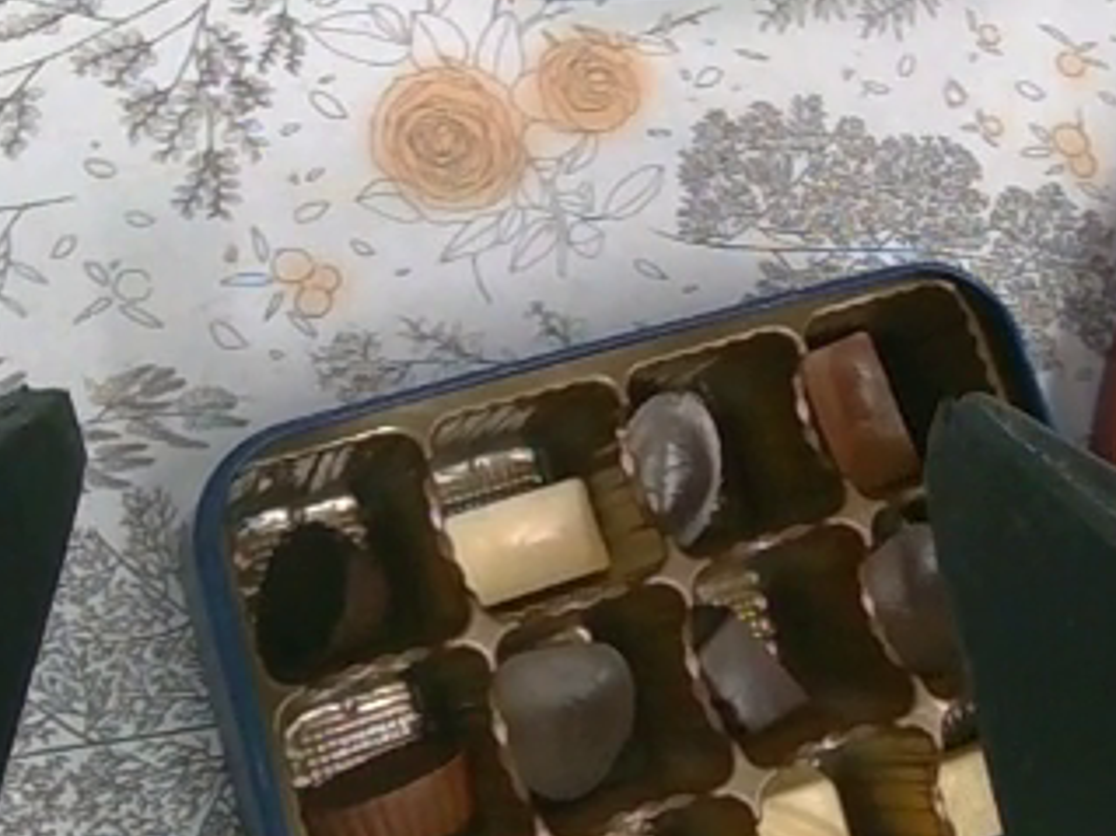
Q1. If someone looks at a mirrored copy of this photo, which side, left or right, should they search for the blue-rimmed box at column 337, row 473?
A1. right

Q2. If the image is split into two equal columns numbered 0 and 1 from the left, which holds the blue-rimmed box at column 337, row 473, column 0 or column 1?
A2. column 0

